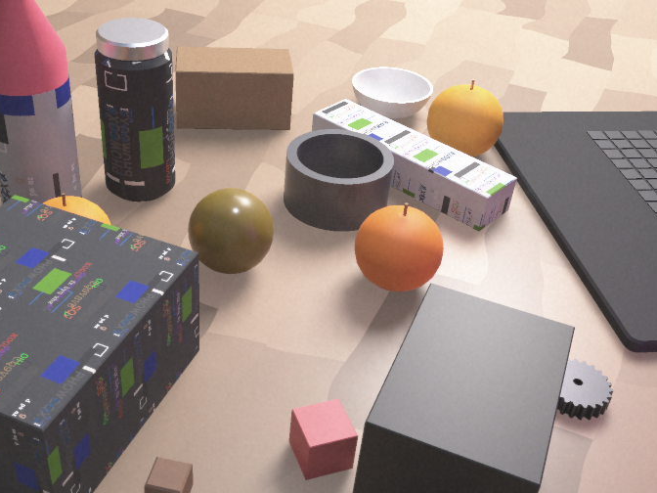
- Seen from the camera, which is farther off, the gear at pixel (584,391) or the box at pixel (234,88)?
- The box.
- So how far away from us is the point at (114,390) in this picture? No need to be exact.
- 45 cm.
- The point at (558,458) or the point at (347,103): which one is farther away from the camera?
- The point at (347,103).
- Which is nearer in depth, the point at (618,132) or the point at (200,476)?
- The point at (200,476).
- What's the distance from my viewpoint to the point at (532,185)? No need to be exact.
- 76 cm.
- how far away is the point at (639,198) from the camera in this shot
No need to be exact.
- 76 cm.
